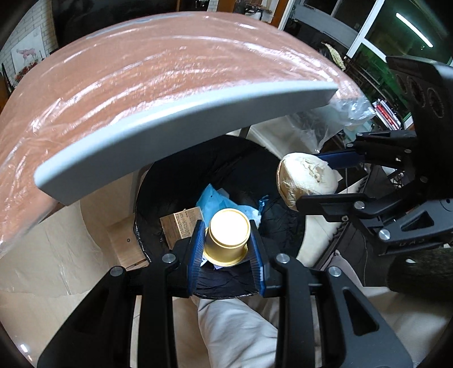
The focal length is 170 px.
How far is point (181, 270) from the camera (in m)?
0.07
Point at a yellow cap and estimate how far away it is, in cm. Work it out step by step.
Pixel: (228, 230)
Edge pixels: (206, 233), (247, 240)
Apparent size = sqrt((247 - 206)^2 + (240 - 233)^2) = 42 px
True size: about 2.4 cm
Depth = focal length * true size / apparent size = 170 * 2.4 / 42 = 9.7 cm
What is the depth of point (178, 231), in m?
0.24
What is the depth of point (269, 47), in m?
0.20
